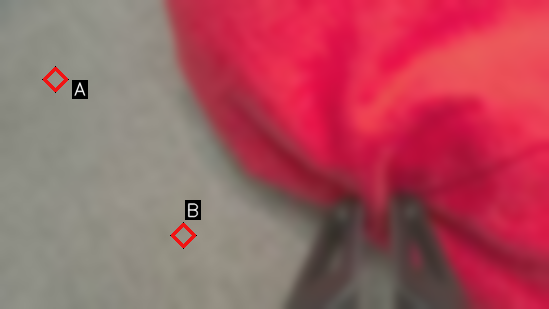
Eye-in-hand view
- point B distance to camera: 12.5 cm
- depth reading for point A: 15.6 cm
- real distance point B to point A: 6.6 cm
